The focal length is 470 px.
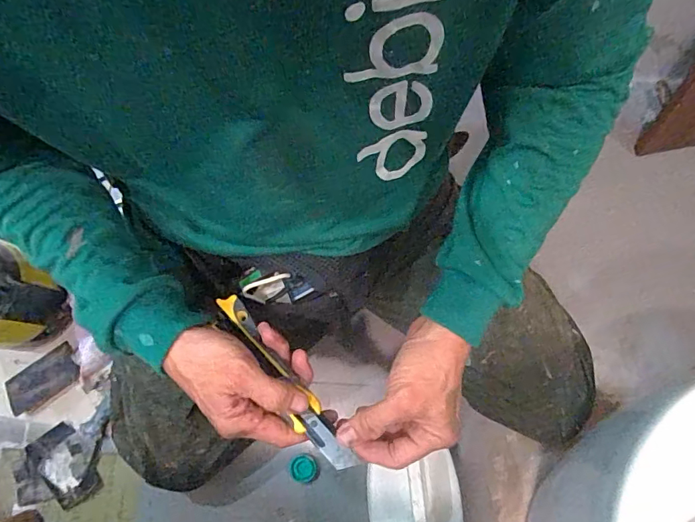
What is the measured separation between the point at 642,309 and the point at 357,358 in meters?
0.503

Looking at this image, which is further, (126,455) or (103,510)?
(103,510)

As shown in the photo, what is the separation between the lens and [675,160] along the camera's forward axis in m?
0.864

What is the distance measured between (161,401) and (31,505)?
15.61 inches

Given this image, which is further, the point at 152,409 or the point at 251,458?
the point at 251,458

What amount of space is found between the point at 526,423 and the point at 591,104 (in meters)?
0.397

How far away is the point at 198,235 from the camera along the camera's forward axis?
0.480 meters

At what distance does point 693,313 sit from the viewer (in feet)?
2.615

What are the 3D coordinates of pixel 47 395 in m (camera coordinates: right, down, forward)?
(-0.493, 0.222, 0.797)

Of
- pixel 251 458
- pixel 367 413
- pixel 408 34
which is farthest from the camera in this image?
pixel 251 458

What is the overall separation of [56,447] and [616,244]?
3.345 feet

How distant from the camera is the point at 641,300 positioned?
31.96 inches

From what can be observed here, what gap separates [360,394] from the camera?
0.768 meters

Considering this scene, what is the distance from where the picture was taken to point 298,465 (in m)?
0.754

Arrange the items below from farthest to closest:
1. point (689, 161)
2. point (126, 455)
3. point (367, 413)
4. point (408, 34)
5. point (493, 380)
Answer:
point (689, 161) > point (126, 455) > point (493, 380) > point (367, 413) > point (408, 34)

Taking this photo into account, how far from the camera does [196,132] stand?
0.364 m

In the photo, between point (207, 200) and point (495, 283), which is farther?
point (207, 200)

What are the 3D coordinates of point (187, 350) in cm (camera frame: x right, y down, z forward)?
(-12.0, 6.8, 36.1)

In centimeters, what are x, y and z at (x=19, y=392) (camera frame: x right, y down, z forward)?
(-54.2, 21.7, 80.3)

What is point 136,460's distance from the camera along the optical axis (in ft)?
2.166

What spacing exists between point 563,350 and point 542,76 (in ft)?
1.132

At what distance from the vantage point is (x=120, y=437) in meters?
0.664

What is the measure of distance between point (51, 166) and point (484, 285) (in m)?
0.357
